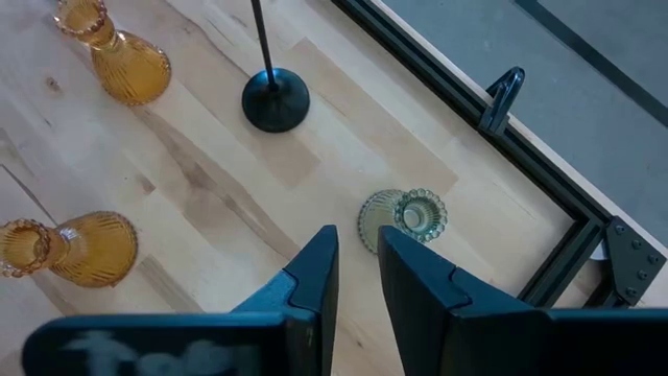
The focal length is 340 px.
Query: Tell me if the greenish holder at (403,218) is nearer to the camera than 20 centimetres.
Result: no
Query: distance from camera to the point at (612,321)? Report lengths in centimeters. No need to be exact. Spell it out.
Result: four centimetres
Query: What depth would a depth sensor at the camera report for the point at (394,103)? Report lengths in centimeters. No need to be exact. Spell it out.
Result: thirty-six centimetres
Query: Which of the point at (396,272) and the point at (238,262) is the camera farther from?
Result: the point at (238,262)
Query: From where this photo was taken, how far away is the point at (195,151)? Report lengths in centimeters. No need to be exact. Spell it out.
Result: thirty-four centimetres
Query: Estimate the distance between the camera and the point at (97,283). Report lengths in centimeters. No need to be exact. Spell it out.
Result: thirty centimetres
